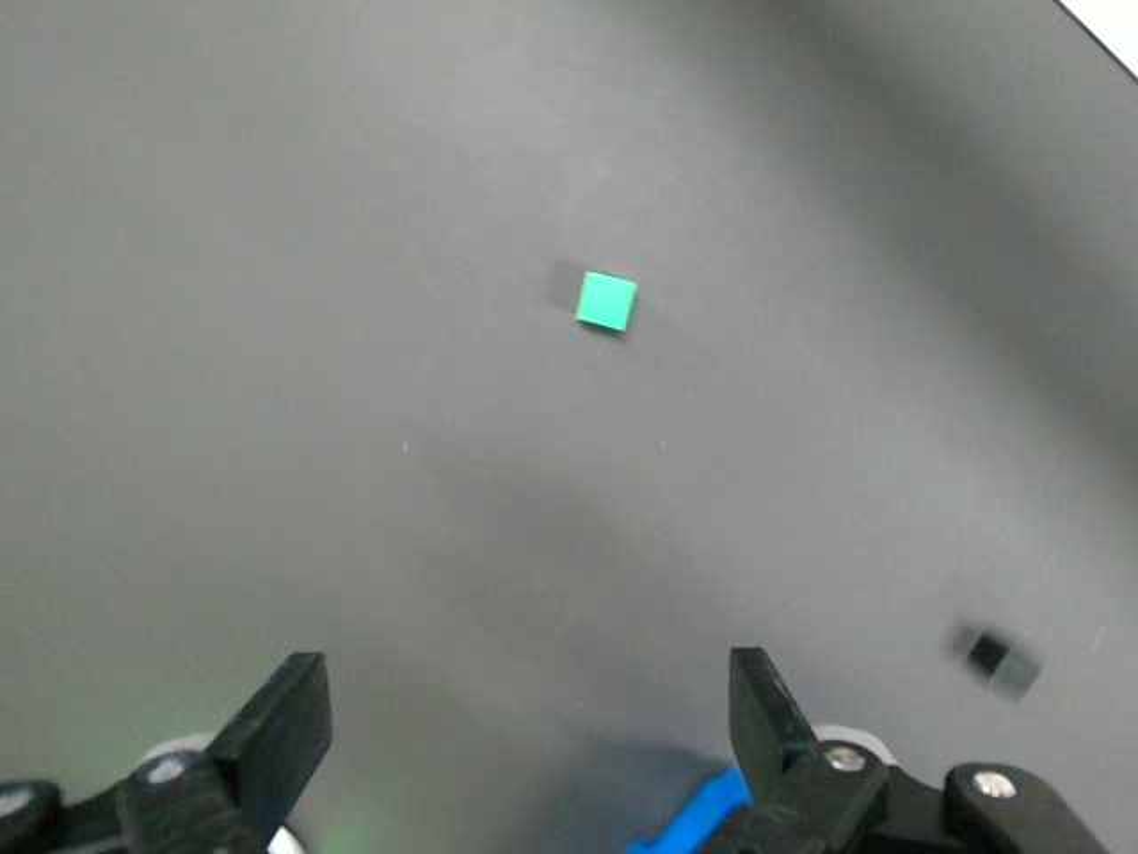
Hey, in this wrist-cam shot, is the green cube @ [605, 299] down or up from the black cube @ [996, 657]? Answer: up
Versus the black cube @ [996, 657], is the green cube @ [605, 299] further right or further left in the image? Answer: left
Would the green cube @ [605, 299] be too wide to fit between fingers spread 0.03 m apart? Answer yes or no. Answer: Yes
